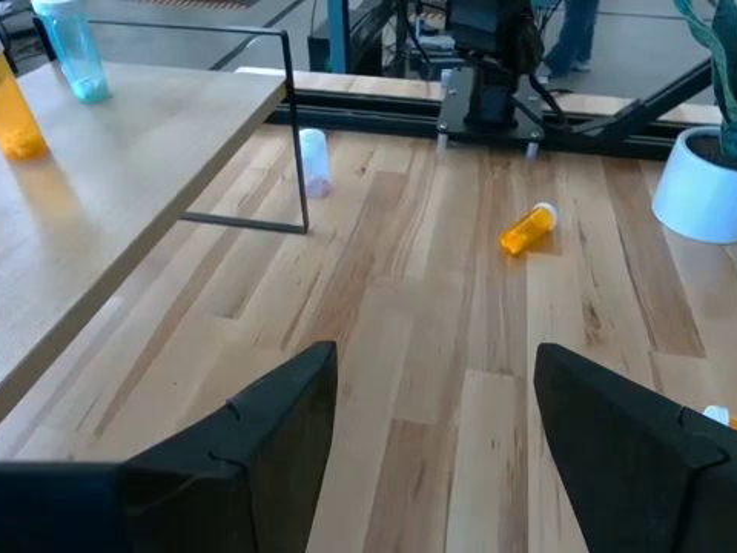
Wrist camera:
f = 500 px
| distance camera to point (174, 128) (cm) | 32 |
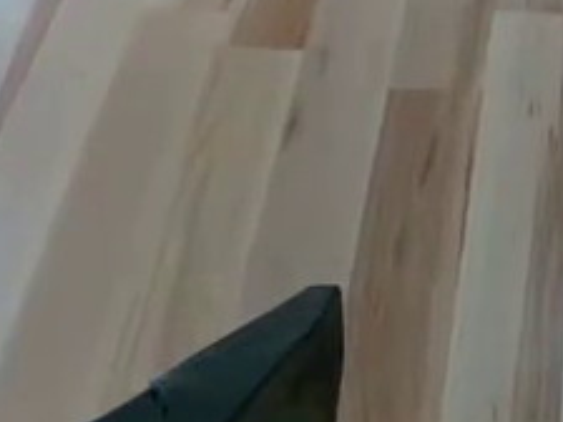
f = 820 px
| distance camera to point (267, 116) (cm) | 39 |
